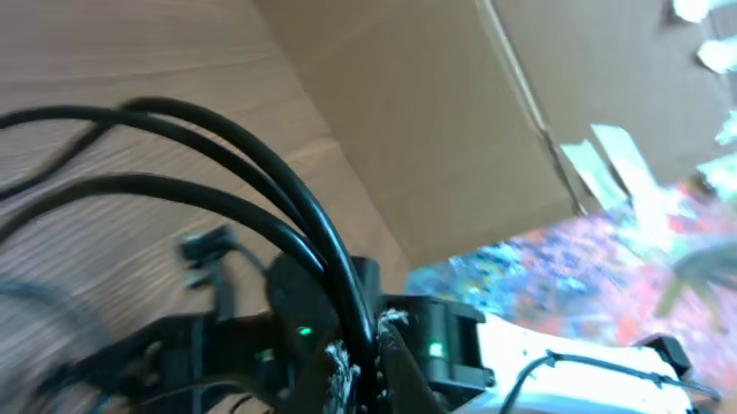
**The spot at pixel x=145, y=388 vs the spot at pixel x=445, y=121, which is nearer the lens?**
spot at pixel x=145, y=388

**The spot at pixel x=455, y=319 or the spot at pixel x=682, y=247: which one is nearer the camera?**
spot at pixel x=455, y=319

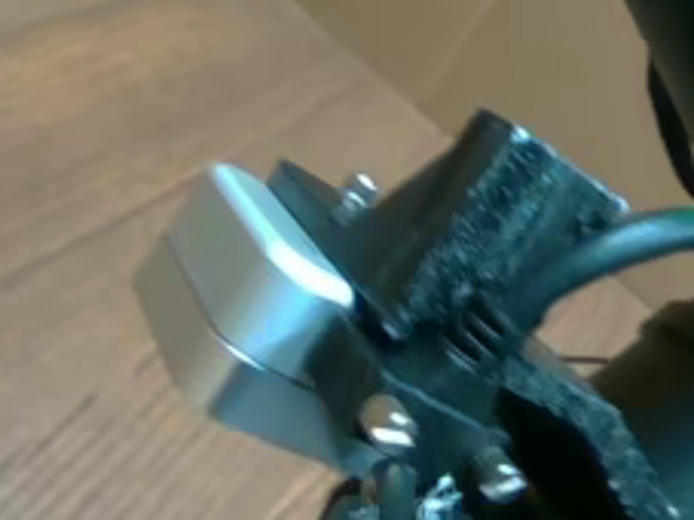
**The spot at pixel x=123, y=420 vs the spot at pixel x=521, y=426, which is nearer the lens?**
spot at pixel x=521, y=426

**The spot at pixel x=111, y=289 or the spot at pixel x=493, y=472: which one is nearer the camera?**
spot at pixel x=493, y=472

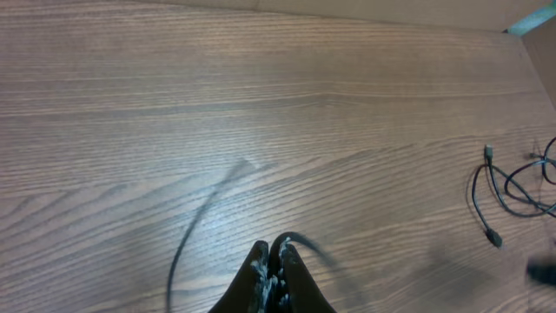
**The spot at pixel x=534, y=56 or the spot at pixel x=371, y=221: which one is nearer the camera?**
spot at pixel x=371, y=221

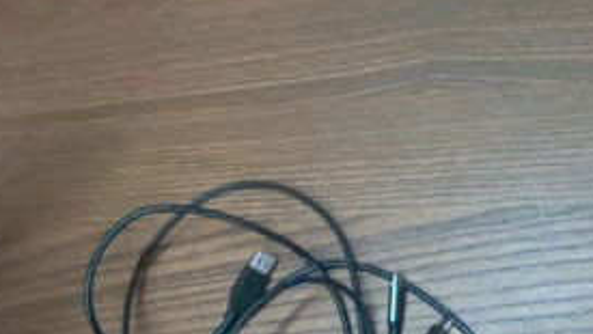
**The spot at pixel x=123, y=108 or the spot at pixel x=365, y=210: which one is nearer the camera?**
spot at pixel x=365, y=210

